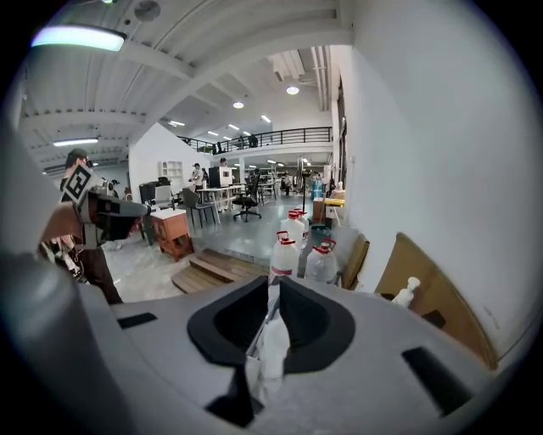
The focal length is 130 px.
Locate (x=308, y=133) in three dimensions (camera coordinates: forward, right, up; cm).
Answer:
(586.4, 188.0, 410.9)

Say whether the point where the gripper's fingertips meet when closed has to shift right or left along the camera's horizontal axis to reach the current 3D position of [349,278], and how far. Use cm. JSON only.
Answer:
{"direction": "right", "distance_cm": 69.8}

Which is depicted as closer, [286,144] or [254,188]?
[254,188]

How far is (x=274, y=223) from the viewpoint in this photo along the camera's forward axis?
278.8 centimetres

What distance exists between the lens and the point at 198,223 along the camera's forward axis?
273.5 centimetres

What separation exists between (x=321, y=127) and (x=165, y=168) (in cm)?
739.8

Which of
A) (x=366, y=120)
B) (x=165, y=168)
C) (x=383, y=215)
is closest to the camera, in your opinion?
(x=383, y=215)

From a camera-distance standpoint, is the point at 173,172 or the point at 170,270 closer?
the point at 170,270

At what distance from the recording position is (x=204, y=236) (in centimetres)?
211.4

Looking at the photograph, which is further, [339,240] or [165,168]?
[165,168]

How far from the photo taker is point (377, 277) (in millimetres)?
596

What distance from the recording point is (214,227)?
100.40 inches

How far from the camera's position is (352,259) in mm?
1022

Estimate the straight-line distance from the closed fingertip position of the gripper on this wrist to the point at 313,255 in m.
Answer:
1.015

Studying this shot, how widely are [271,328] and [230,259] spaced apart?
4.810 feet

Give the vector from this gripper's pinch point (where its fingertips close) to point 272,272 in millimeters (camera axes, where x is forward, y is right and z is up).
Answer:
(1046, 13, -511)

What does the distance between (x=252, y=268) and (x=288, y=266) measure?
59.6 cm

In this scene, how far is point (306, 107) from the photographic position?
5.283m

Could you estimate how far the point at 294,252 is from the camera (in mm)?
1088

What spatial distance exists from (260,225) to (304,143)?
214.58 inches

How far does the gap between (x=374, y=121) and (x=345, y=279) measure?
1389mm

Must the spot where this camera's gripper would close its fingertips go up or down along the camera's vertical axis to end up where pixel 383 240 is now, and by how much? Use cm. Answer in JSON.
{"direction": "down", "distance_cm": 11.8}

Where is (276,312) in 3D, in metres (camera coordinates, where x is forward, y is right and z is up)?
(0.380, 0.014, -0.346)

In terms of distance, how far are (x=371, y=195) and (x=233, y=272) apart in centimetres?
161.3

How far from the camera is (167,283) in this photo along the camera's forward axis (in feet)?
4.276

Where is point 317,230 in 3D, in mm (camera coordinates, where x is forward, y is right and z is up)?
(2262, 841, -322)

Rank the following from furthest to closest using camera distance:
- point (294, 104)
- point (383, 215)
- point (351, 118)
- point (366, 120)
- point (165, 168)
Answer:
point (294, 104), point (165, 168), point (351, 118), point (366, 120), point (383, 215)
